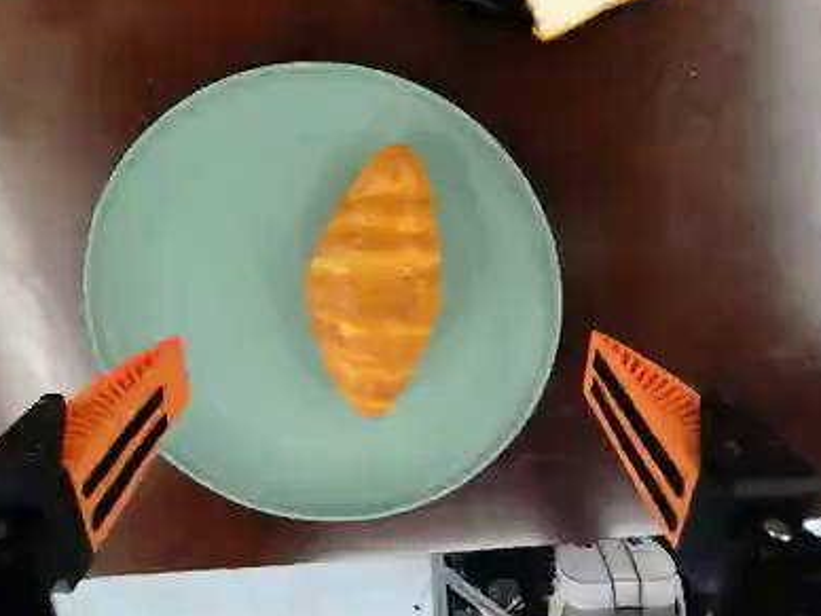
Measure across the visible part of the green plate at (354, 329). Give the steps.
True size ≈ 25.9 cm
Opposite edges: (184, 98), (466, 482)
Apparent size = √((466 − 184)² + (482 − 98)²) = 476 px
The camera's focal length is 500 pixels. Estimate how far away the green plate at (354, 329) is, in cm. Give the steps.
Depth = focal length × true size / apparent size = 500 × 25.9 / 476 = 27.2 cm
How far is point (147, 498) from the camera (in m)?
0.318
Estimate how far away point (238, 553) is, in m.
0.325
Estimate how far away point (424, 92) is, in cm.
24.3
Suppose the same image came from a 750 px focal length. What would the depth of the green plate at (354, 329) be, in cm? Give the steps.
Depth = focal length × true size / apparent size = 750 × 25.9 / 476 = 40.8 cm
